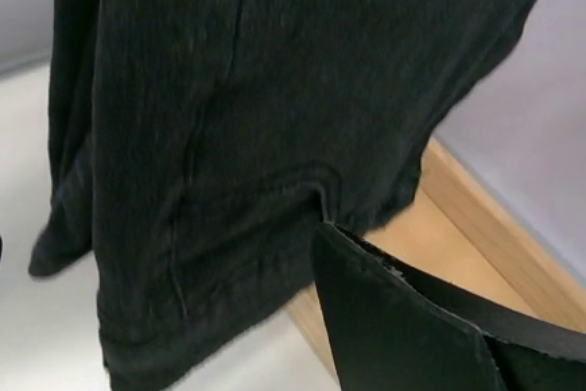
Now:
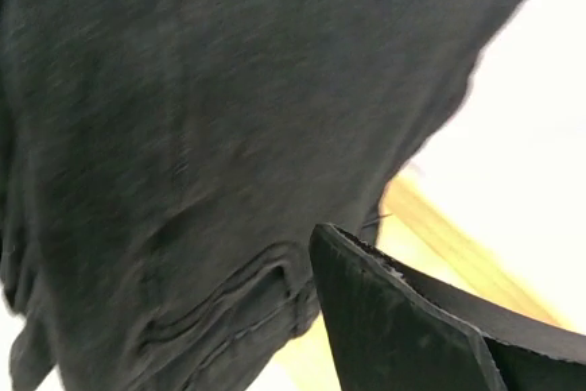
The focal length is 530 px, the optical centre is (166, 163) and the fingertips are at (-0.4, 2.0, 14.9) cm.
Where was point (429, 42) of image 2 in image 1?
out of view
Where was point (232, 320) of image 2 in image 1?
[261, 240]
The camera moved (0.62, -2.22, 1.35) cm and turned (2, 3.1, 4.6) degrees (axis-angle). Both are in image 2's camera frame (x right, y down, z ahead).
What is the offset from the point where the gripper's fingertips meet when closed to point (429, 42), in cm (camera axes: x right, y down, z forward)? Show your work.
Same point in image 1: out of view, so can't triangulate
Depth by eye ~ 15.1 cm
Right of the camera = (x - centre x) * depth / focal length = (429 - 166) * 15.1 / 530 = 7.5 cm
Down from the camera = (y - centre y) * depth / focal length = (42 - 163) * 15.1 / 530 = -3.4 cm
From the fingertips = (right, down, depth) - fingertips = (7.5, -3.4, 15.1) - (-0.4, 2.0, 14.9) = (7.9, -5.4, 0.2) cm
Is that point where the fingertips would close? no
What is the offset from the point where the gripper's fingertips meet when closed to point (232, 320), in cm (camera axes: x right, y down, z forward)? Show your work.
Same point in image 1: (261, 240)
Lens distortion: small
With the camera's turn undone = (261, 240) rotated by (-2, -3.1, -4.6) degrees = (239, 252)
Disparity in y = 252 - 320 = -68 px
Pixels from centre = 252 - 163 = 89 px
Depth = (focal length * move down - pixels from centre * move ahead) / disparity = (530 * (-2.22) - 89 * 1.35) / (-68) = (-1176.6 - 120.15) / (-68) = -1296.75 / (-68) = 19.1 cm
Right of the camera = (x - centre x) * depth / focal length = (232 - 166) * 19.1 / 530 = 2.4 cm
Down from the camera = (y - centre y) * depth / focal length = (320 - 163) * 19.1 / 530 = 5.7 cm
From the fingertips = (right, down, depth) - fingertips = (2.4, 5.7, 19.1) - (-0.4, 2.0, 14.9) = (2.8, 3.7, 4.2) cm
Is that point where the fingertips would close? no
